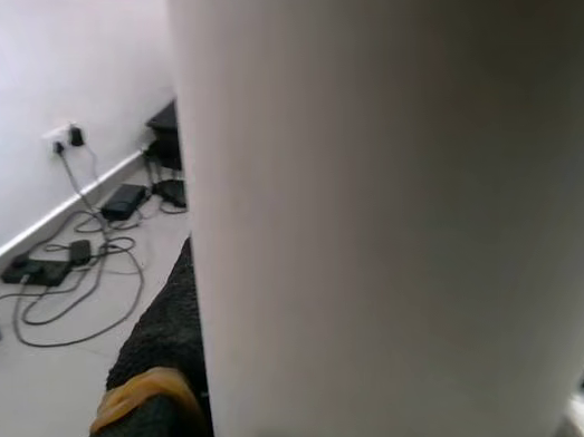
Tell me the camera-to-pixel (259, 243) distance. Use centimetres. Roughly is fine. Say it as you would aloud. five centimetres
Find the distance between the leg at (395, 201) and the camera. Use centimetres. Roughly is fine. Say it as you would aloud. five centimetres
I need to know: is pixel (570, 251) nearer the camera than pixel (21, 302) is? yes
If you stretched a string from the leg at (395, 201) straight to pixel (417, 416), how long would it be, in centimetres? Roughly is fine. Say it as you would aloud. three centimetres
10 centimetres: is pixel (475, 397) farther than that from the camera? no
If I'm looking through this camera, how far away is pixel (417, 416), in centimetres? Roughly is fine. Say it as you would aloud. six centimetres
